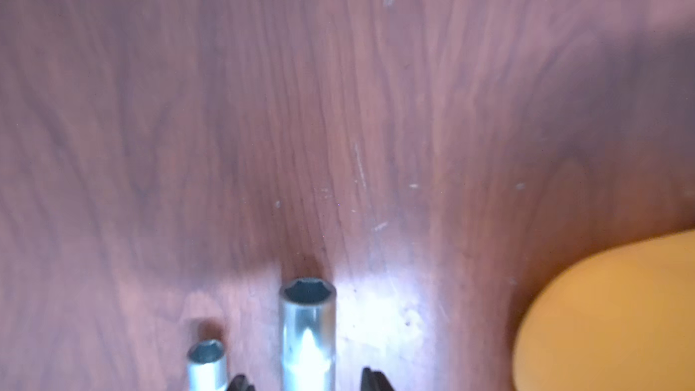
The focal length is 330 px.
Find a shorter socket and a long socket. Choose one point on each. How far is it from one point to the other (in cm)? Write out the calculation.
Shorter socket: pixel (207, 376), depth ~ 11.8 cm
Long socket: pixel (307, 351), depth ~ 11.1 cm
Difference in the image plane ~ 3.7 cm
Depth difference = 11.8 - 11.1 = 0.7 cm
Straight-line distance = sqrt(difference in the image plane**2 + depth difference**2) = sqrt(3.7**2 + 0.7**2) = 3.8 cm
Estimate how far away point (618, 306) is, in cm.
9.2
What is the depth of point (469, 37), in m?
0.107
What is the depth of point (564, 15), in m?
0.105
